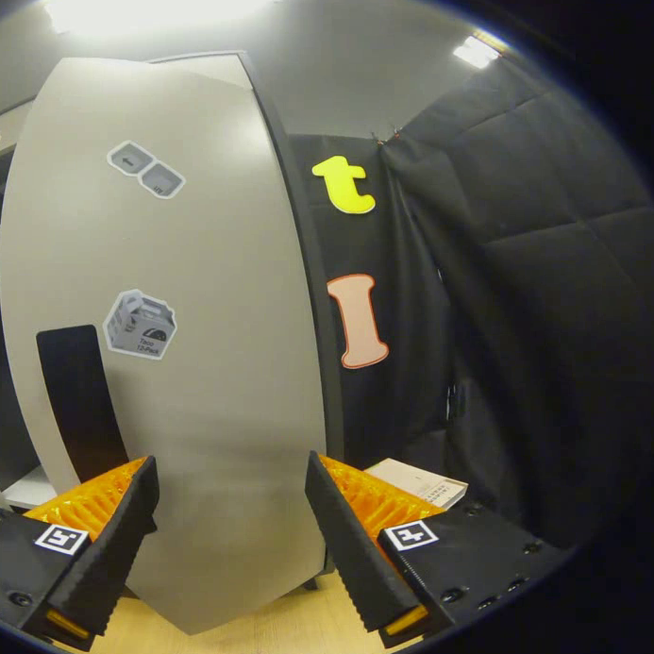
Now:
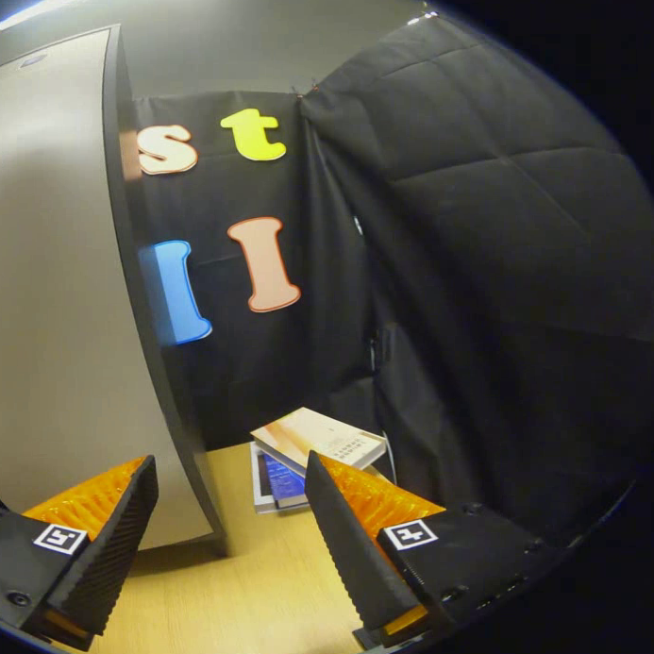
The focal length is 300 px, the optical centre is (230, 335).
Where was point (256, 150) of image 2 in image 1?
[347, 202]
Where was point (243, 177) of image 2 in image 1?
[336, 230]
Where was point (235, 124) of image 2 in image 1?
[326, 172]
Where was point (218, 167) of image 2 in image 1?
[315, 219]
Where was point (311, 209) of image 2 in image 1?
[398, 265]
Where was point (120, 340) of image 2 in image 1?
[315, 415]
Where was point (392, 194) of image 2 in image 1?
[476, 254]
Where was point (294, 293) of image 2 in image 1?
[383, 350]
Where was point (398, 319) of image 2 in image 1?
[474, 373]
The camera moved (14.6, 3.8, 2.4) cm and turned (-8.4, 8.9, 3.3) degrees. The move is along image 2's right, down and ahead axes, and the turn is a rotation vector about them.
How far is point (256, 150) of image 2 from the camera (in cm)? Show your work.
Same point in image 1: (347, 202)
Lens distortion: too large to triangulate
Estimated depth ≈ 81.3 cm
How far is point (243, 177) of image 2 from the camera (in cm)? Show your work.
Same point in image 1: (336, 230)
Lens distortion: too large to triangulate
Estimated depth ≈ 81.2 cm
